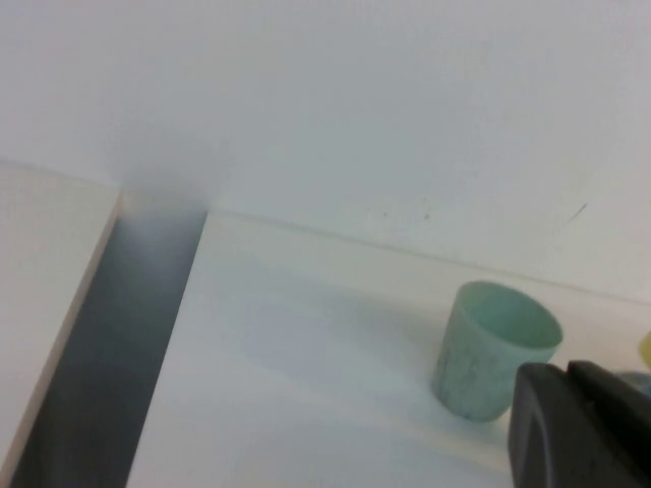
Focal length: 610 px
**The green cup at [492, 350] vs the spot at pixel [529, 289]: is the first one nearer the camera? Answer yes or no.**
yes

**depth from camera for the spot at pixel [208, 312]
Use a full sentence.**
Relative to the camera, the spot at pixel [208, 312] sits at a depth of 50.7 cm.

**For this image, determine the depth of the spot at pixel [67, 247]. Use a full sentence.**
The z-distance from the camera to the spot at pixel [67, 247] is 53.6 cm.

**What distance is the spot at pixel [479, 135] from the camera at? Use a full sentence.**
The depth of the spot at pixel [479, 135] is 60.1 cm.

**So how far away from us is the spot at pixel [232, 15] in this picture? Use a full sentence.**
From where the picture was taken, the spot at pixel [232, 15] is about 53.8 cm away.

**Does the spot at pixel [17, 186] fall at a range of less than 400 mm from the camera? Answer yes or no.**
no

